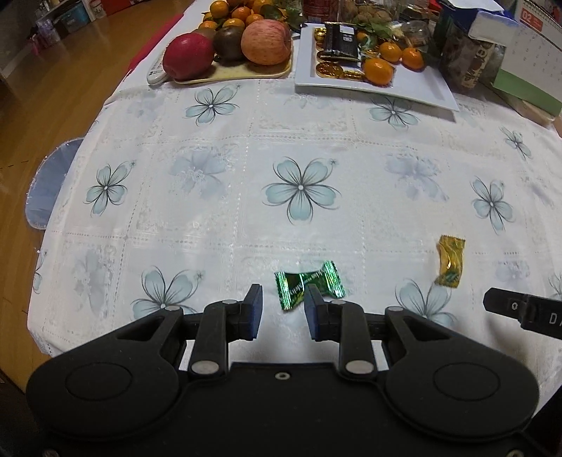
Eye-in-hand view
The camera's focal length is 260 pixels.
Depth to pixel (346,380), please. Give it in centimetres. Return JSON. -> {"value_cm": 5.6}
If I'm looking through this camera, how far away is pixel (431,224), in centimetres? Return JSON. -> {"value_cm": 25.5}
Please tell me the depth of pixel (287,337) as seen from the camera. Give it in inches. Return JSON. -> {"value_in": 8.6}
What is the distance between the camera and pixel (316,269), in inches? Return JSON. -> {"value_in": 9.5}
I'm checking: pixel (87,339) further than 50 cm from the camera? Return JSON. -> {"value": false}
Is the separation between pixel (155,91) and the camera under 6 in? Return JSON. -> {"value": false}
